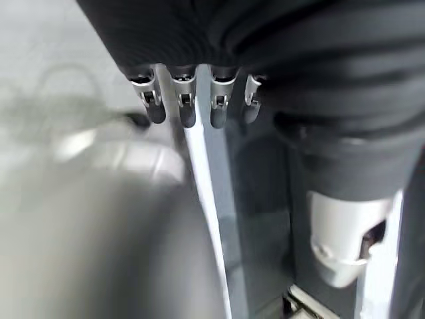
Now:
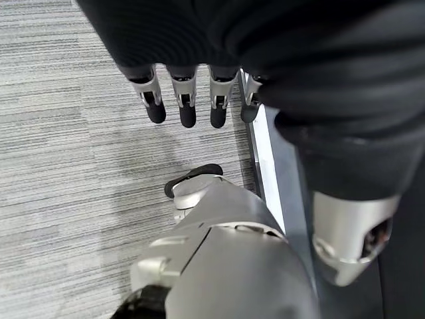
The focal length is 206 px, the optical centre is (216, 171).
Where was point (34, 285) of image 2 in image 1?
out of view
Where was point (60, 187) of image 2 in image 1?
out of view
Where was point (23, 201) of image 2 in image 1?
out of view
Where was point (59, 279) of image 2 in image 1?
out of view
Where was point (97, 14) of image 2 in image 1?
on the gripper
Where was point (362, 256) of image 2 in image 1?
on the gripper
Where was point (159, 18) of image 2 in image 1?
on the gripper
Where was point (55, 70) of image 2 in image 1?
out of view
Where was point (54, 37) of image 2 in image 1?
out of view
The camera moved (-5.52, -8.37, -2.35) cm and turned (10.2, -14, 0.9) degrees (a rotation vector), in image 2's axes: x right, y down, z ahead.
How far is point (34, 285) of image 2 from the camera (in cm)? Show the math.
Match in image 1: out of view, so can't triangulate
Estimated depth ~ 52.3 cm
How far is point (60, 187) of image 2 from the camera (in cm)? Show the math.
Match in image 1: out of view, so can't triangulate
Estimated depth ~ 54.0 cm
